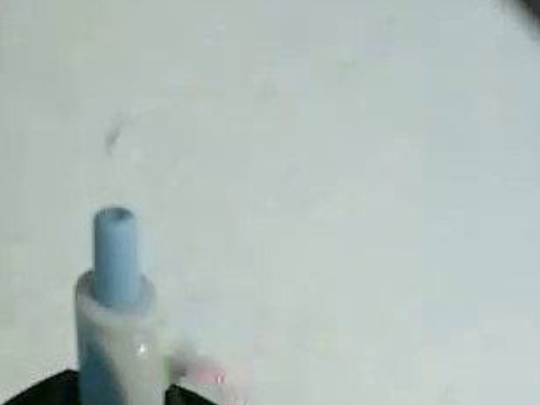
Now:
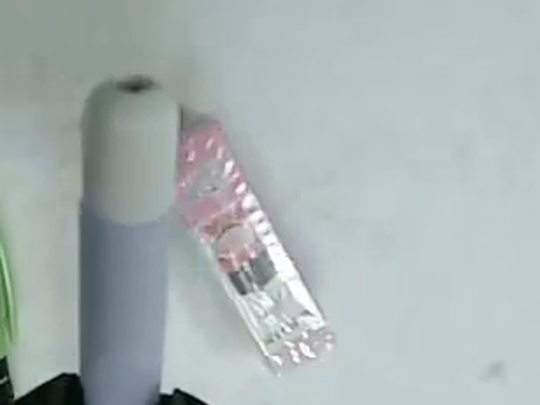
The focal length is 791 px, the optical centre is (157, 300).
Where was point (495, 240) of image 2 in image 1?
[405, 327]
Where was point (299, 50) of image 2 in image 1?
[267, 255]
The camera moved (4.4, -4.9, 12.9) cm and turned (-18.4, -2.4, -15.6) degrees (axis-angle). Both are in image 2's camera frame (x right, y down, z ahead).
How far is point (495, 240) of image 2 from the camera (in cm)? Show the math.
Same point in image 1: (405, 327)
Lens distortion: small
Corrected for the turn = (405, 327) rotated by (18.4, 2.4, 15.6) degrees = (467, 143)
Parallax in y = 143 − 240 = -97 px
Pixels from centre = 143 − 300 = -157 px
Depth = (focal length × move down − pixels from centre × move ahead) ÷ parallax = (791 × (-4.9) − (-157) × 12.9) ÷ (-97) = (-3875.9 − (-2025.3)) ÷ (-97) = -1850.6 ÷ (-97) = 19.1 cm
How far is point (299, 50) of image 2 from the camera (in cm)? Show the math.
Same point in image 1: (267, 255)
Lens distortion: small
Corrected for the turn = (267, 255) rotated by (18.4, 2.4, 15.6) degrees = (354, 28)
Parallax in x = 354 − 299 = 55 px
Pixels from centre = 354 − 157 = 197 px
Depth = (focal length × move right − pixels from centre × move ahead) ÷ parallax = (791 × 4.4 − 197 × 12.9) ÷ 55 = (3480.4 − 2541.3) ÷ 55 = 939.1 ÷ 55 = 17.1 cm
